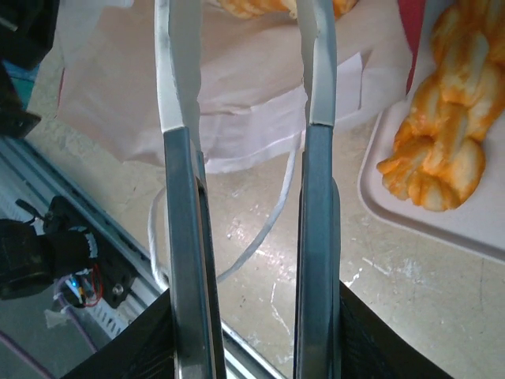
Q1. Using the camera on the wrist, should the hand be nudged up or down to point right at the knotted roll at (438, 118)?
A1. Up.

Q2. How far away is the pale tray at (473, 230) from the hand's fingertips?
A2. Approx. 236 millimetres.

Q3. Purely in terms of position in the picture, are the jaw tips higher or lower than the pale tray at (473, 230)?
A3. Lower.

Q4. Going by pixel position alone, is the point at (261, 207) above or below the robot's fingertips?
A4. Above.

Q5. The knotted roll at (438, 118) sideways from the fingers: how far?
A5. Right by 140 millimetres.

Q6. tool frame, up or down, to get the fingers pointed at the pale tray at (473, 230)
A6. Down.

